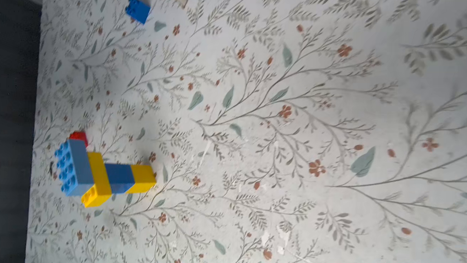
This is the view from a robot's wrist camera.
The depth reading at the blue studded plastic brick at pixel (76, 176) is 29.6 cm.
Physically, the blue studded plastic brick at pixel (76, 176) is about 6.9 cm in length.
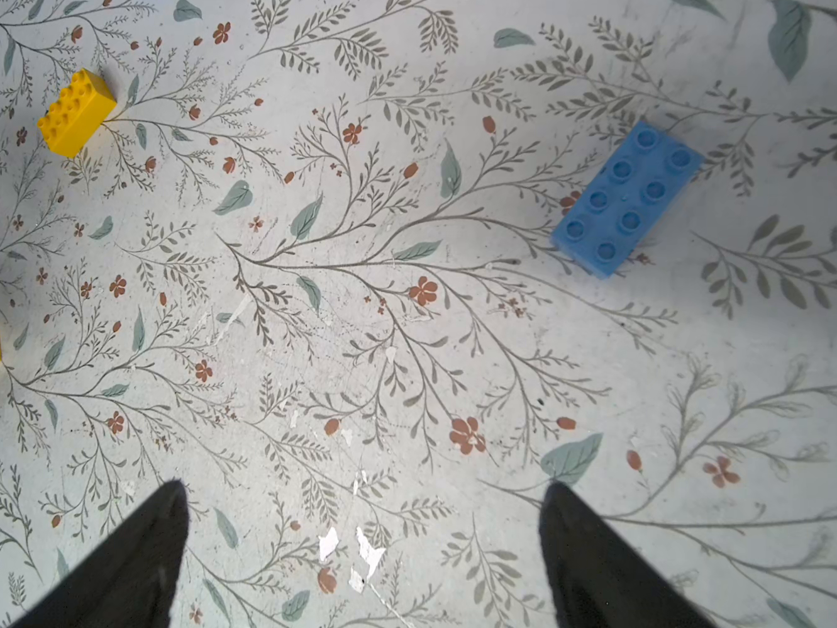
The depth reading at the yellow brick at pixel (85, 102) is 34.3 cm.
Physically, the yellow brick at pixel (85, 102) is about 7.0 cm in length.
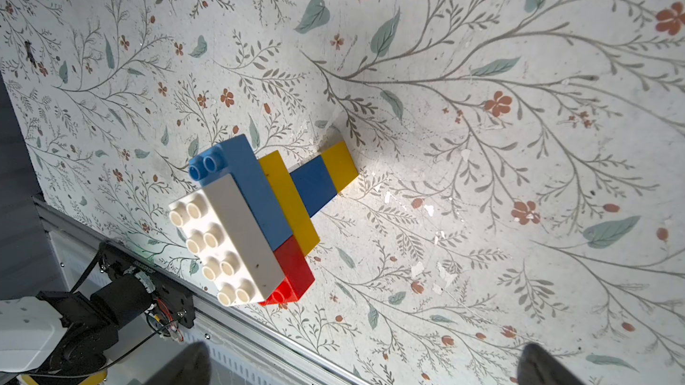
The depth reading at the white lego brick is 15.9 cm.
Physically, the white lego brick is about 6.2 cm in length.
